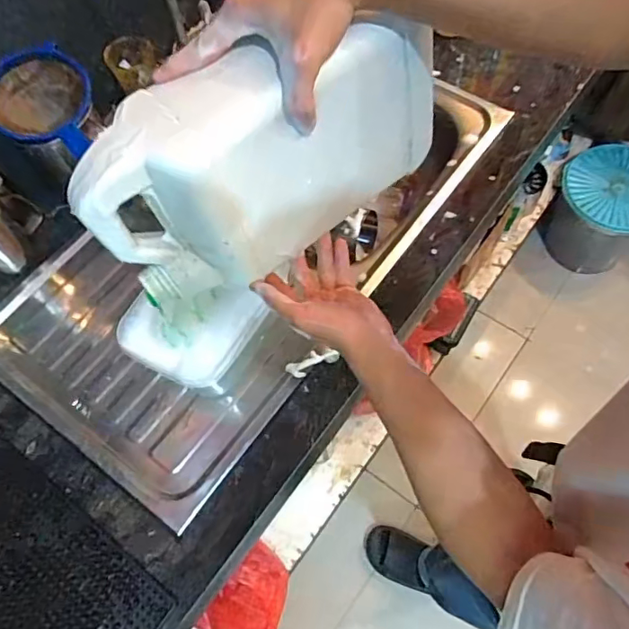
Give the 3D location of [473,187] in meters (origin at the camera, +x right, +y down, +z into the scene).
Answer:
(0.229, -0.181, 0.768)

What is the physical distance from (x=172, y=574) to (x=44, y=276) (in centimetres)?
46.0

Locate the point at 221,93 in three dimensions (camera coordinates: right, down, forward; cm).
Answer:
(-7.0, -16.6, 41.5)

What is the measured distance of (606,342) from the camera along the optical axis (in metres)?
1.534

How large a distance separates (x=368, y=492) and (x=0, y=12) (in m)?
1.248

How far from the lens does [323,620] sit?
129.4 cm

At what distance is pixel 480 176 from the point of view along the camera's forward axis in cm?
77.2

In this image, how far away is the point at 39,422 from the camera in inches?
25.67

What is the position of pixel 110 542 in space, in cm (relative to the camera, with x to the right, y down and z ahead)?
(-22.6, 25.2, 58.1)

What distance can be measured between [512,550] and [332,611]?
1097 mm

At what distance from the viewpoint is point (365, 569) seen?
1.331m

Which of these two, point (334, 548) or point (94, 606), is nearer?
point (94, 606)

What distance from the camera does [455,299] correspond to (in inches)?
45.36

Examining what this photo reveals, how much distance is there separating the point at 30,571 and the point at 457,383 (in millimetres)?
1205

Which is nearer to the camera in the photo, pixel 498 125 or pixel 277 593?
pixel 498 125

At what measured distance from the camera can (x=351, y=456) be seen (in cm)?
130.0

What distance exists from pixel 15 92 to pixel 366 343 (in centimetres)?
60.5

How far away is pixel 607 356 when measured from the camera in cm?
153.6

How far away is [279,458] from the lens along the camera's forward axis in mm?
616

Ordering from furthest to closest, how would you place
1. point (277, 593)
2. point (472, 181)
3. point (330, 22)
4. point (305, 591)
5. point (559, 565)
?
1. point (305, 591)
2. point (277, 593)
3. point (472, 181)
4. point (330, 22)
5. point (559, 565)

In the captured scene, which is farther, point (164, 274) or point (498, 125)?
point (498, 125)

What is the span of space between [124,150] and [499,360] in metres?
1.373

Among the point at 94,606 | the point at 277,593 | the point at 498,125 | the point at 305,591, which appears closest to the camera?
the point at 94,606
